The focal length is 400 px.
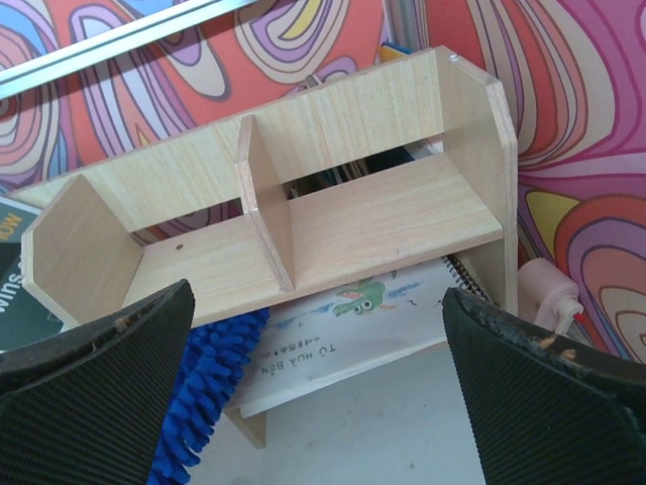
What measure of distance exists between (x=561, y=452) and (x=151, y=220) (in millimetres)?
442

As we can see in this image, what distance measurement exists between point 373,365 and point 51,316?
300mm

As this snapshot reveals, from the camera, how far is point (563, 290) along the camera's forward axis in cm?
48.2

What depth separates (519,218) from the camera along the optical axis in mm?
553

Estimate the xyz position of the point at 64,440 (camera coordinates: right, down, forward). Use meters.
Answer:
(-0.049, 0.037, 0.075)

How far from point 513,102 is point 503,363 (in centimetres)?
44.7

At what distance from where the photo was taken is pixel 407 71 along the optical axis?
37.0 centimetres

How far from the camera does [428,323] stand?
411 millimetres

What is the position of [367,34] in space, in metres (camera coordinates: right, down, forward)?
(0.076, -0.350, 0.657)

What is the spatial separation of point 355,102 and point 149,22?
359mm

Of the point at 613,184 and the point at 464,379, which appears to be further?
the point at 613,184

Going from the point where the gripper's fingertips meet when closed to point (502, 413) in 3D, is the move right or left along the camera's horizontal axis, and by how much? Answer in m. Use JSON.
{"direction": "right", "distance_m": 0.048}

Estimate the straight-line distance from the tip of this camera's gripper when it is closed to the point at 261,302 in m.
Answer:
0.21

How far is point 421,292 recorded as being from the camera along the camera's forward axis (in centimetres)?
44.1

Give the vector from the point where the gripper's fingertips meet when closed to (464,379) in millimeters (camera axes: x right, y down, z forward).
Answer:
(48, 25, -21)

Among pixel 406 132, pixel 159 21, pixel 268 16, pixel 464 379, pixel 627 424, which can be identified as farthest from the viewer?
pixel 268 16

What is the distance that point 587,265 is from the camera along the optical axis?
457 millimetres

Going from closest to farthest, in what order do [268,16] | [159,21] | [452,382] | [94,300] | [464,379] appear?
[464,379] → [94,300] → [452,382] → [159,21] → [268,16]

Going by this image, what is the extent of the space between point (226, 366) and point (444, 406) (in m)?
0.28

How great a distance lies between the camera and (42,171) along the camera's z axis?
2.176ft

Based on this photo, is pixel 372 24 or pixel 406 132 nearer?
pixel 406 132

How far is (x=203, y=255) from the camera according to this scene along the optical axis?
0.43 meters

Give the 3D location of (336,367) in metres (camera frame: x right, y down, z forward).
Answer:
(0.015, 0.123, 0.407)

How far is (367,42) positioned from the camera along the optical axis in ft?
2.18

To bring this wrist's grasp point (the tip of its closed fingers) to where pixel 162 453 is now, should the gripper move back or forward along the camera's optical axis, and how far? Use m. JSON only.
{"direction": "forward", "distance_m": 0.151}

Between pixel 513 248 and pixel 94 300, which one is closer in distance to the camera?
pixel 513 248

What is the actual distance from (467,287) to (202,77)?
51.8 centimetres
